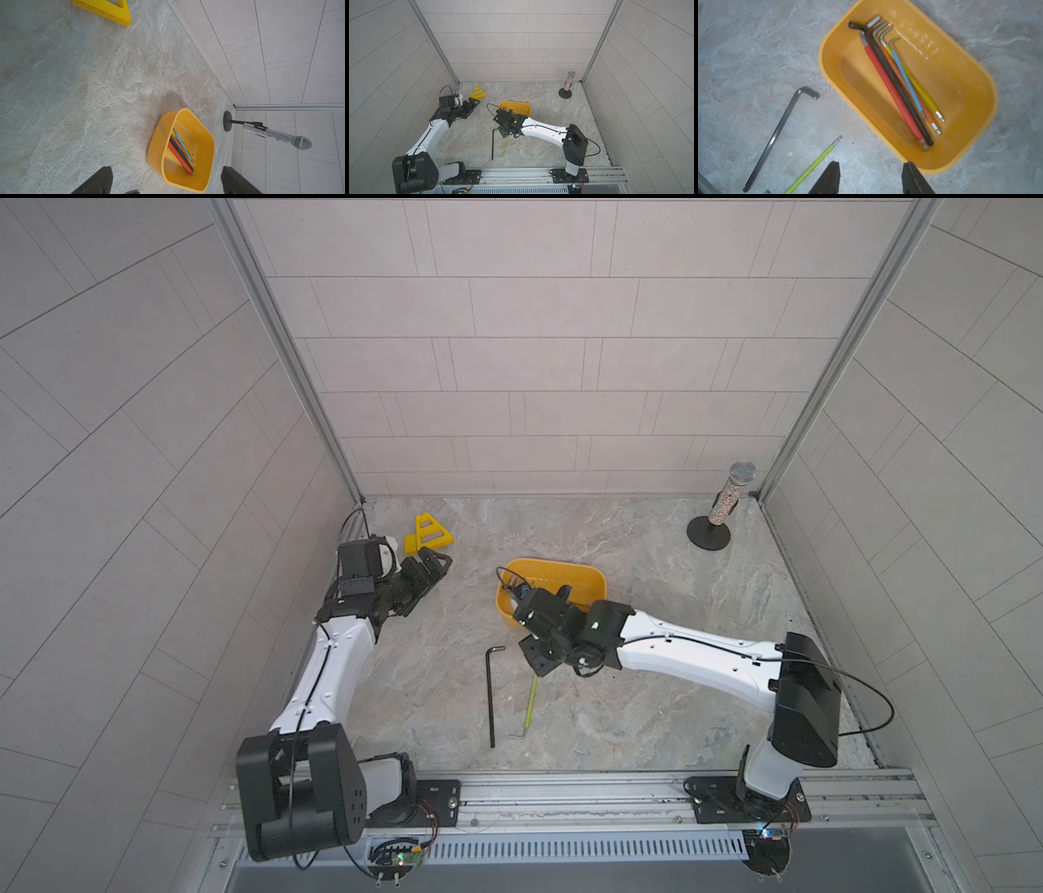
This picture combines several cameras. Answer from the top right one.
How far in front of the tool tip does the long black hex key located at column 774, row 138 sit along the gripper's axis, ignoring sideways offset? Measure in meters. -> 0.138 m
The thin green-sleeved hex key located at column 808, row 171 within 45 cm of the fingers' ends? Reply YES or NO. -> YES
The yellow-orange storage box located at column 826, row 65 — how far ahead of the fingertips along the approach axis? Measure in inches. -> 6.1 in
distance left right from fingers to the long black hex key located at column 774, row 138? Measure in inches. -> 7.3 in left
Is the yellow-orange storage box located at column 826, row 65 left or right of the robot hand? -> left
